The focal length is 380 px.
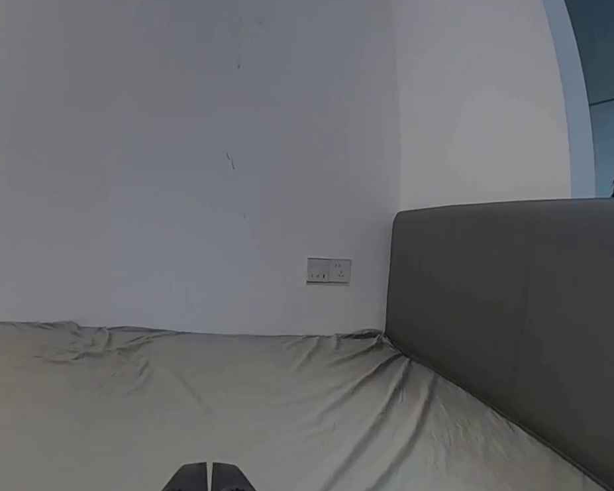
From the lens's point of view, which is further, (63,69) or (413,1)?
(413,1)

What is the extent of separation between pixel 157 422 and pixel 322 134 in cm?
118.4

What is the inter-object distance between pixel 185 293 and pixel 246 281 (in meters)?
0.231

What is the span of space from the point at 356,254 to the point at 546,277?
2.750ft

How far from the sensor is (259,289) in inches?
55.30

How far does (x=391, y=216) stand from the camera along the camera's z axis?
152.4 cm

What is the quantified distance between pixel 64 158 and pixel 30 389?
91.8 centimetres

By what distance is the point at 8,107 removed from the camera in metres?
1.132

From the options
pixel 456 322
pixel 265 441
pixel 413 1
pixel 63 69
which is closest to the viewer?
pixel 265 441

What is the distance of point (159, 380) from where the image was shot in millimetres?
850

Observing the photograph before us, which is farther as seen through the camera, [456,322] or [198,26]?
[198,26]

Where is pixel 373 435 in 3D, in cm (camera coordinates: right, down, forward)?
(14.6, 36.5, 68.2)

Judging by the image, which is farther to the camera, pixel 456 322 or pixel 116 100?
pixel 116 100

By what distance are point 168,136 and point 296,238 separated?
24.25 inches

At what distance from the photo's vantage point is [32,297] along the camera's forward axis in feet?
3.865

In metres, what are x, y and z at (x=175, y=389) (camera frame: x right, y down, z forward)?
(-0.305, 0.343, 0.808)

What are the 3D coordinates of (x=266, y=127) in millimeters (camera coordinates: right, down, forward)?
(-139, -450, 1398)

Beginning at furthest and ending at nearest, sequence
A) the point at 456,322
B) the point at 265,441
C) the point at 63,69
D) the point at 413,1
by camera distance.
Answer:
the point at 413,1 > the point at 63,69 > the point at 456,322 > the point at 265,441

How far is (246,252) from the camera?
1.390m

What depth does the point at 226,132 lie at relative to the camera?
1361mm

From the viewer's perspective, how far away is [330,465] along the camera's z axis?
0.565 meters

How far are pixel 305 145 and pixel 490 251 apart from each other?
0.801 metres

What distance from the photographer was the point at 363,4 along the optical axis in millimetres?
1495
